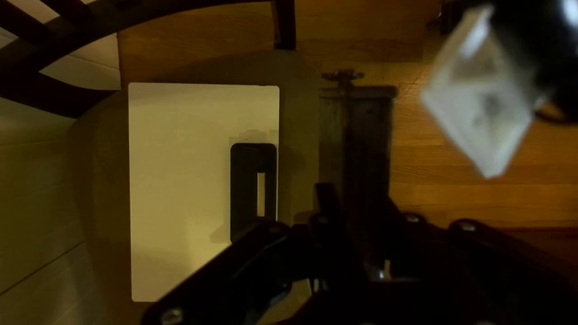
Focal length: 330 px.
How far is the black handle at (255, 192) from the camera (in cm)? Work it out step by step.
Real size ≈ 6.0 cm
Edges: (230, 192), (277, 192)
Size in pixels = 277 - 230 = 47 px
Depth = focal length × real size / size in pixels = 330 × 6.0 / 47 = 42.1 cm
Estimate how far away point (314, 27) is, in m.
0.866
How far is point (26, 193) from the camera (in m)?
0.535
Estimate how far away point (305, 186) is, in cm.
45.0
